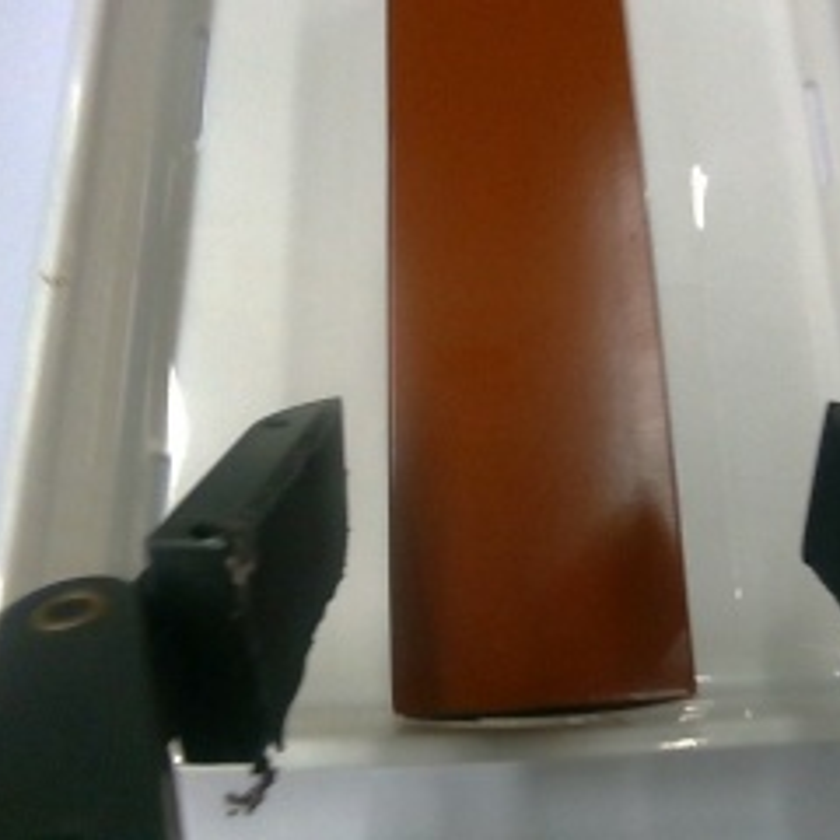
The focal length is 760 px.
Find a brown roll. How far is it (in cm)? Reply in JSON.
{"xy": [537, 568], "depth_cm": 12.2}
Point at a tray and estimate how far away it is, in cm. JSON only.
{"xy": [211, 267], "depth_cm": 18.5}
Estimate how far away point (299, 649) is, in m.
0.080
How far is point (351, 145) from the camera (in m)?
0.199
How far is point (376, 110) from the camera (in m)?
0.203
